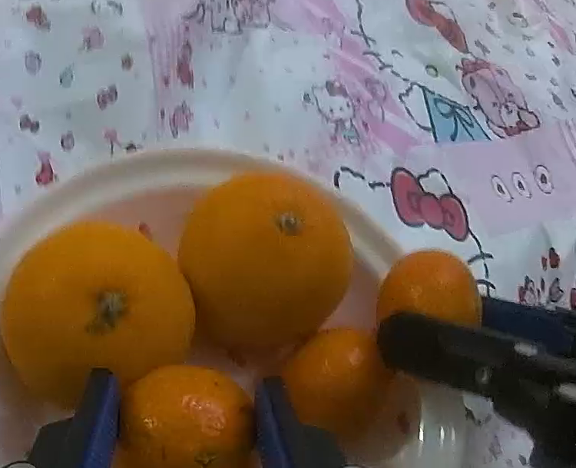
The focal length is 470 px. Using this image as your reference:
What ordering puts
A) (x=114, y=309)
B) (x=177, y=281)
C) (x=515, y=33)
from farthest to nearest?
1. (x=515, y=33)
2. (x=177, y=281)
3. (x=114, y=309)

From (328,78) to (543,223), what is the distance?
0.154 m

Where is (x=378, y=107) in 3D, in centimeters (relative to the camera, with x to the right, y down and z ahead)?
(5.1, -6.9, 25.2)

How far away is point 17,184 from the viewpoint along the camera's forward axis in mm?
162

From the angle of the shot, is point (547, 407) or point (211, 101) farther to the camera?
point (211, 101)

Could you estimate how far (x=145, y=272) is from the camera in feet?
0.431

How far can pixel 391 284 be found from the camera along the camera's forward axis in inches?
6.35

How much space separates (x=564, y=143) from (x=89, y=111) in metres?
0.297

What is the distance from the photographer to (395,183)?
23.5cm

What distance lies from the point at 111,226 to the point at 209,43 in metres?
0.128

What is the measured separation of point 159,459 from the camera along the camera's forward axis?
0.334 feet

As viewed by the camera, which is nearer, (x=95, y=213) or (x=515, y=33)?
(x=95, y=213)

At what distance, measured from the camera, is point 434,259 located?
0.160m

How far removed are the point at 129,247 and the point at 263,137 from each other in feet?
0.344

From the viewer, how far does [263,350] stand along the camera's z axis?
16.8cm

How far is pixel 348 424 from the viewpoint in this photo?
0.520 feet

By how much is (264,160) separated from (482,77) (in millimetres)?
192

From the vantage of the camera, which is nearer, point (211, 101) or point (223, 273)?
point (223, 273)

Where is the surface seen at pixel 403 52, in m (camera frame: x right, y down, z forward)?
(0.078, -0.115, 0.284)

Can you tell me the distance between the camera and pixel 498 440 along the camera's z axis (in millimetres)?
208

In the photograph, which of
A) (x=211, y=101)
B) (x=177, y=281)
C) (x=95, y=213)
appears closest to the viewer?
(x=177, y=281)

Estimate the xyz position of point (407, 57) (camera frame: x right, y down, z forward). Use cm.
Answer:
(8.0, -11.2, 28.3)

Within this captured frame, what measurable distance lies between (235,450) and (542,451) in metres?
0.073
